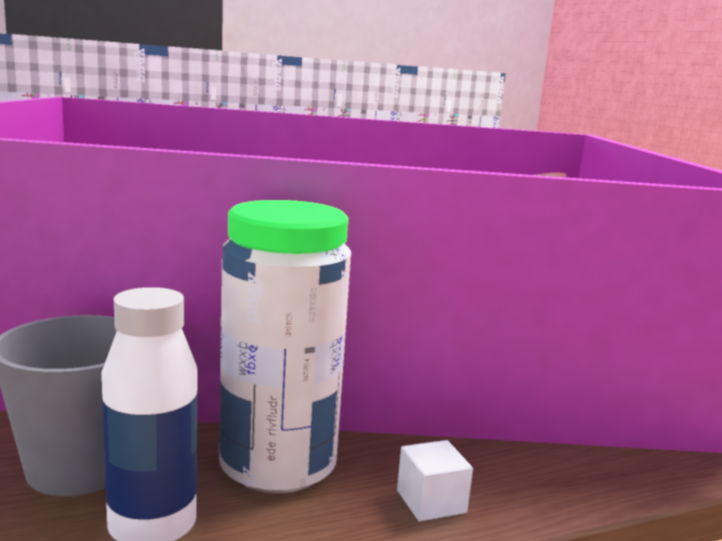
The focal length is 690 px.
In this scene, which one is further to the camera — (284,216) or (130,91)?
(130,91)

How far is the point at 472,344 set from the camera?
0.42m

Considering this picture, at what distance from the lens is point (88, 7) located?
2.35 m

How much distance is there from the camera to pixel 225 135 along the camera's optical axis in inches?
30.48

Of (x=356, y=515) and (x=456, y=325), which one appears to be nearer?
(x=356, y=515)

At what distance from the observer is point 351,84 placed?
1.02m

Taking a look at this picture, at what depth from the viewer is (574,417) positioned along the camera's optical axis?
44.0 cm

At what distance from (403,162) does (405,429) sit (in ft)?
1.35

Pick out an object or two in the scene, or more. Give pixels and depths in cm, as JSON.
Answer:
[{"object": "cup", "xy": [57, 399], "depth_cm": 33.1}, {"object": "bottle", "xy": [149, 421], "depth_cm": 30.6}, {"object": "jar", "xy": [282, 343], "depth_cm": 34.1}, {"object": "cube", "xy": [434, 480], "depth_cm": 35.1}]

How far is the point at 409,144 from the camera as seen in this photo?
779 millimetres

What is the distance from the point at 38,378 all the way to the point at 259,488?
125 millimetres

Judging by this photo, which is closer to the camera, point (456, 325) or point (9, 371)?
point (9, 371)

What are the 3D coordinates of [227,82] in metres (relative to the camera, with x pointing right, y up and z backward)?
(-0.184, 0.261, -0.952)

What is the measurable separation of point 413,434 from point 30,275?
254 millimetres

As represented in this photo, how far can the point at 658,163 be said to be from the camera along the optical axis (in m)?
0.59

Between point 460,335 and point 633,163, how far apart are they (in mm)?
324

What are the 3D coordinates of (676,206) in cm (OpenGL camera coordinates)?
(18.4, 3.7, -40.2)

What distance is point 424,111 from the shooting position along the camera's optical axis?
1077 millimetres
